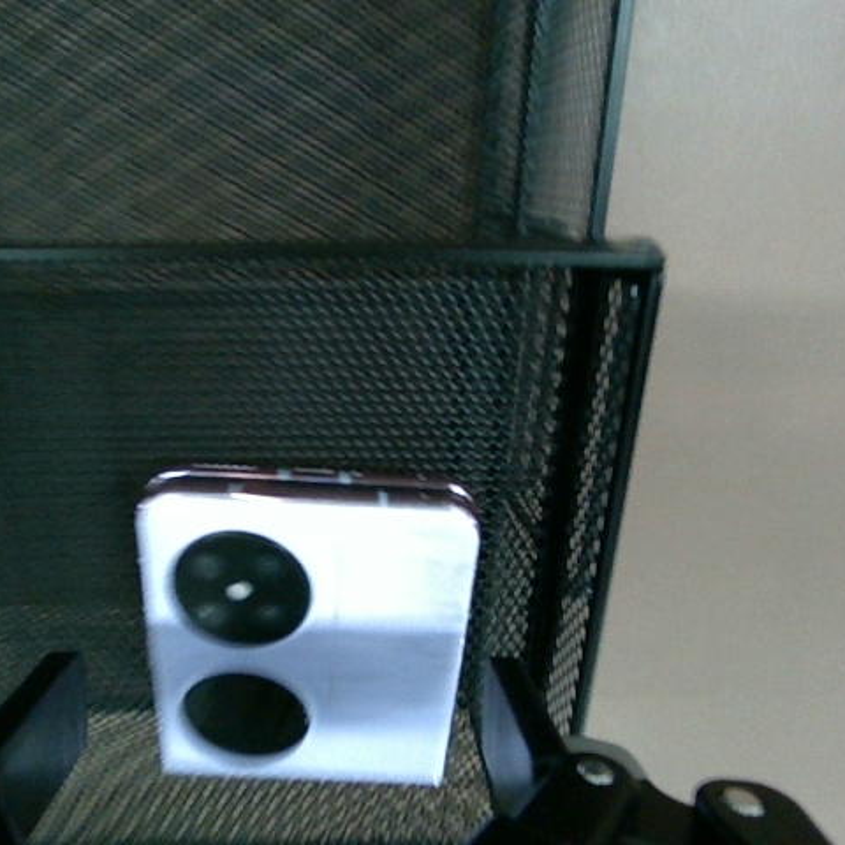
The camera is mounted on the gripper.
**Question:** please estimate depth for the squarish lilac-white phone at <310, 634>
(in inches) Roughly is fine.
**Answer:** 7 inches

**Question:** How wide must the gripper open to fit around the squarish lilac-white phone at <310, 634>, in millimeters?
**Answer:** 82 millimeters

